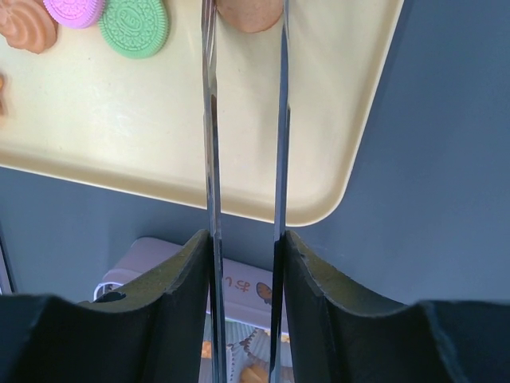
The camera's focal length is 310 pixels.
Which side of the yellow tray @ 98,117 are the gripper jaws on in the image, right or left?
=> right
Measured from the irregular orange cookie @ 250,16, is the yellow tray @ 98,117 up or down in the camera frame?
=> down
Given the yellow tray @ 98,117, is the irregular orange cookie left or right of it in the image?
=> right
